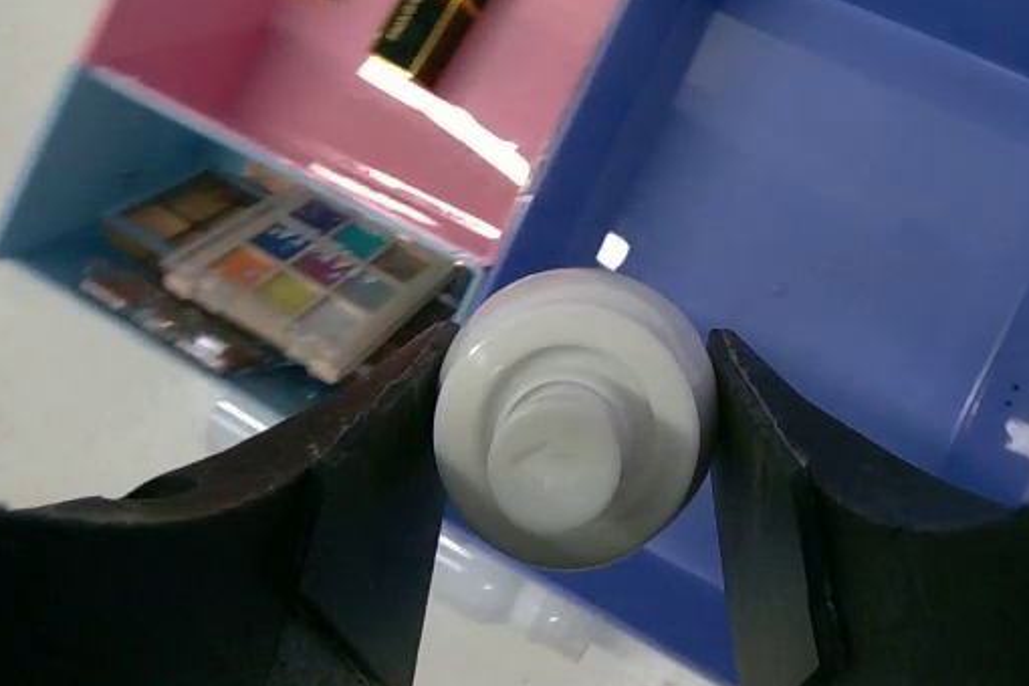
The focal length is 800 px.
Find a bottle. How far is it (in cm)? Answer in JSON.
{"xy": [576, 416], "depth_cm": 10.0}
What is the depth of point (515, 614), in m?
0.265
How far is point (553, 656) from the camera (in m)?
0.300
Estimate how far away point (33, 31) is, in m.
0.363
